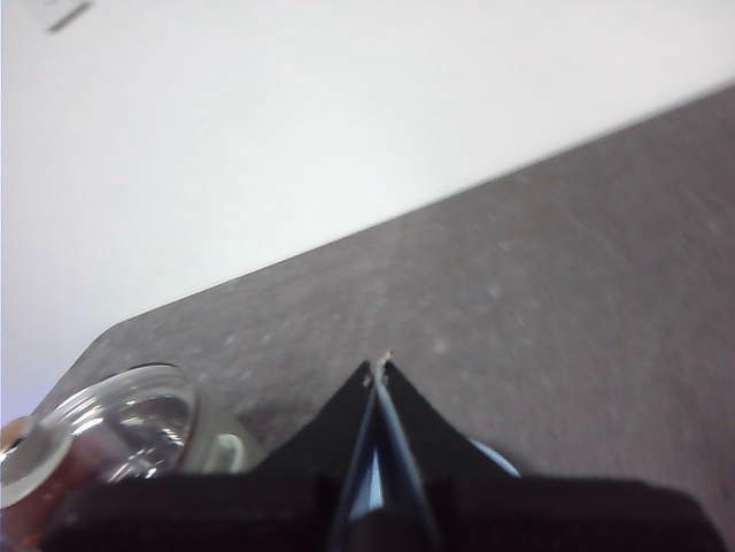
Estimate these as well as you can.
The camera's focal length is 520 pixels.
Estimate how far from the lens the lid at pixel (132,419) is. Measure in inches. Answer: 19.2
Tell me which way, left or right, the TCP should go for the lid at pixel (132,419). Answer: left
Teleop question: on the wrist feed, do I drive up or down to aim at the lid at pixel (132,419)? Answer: down
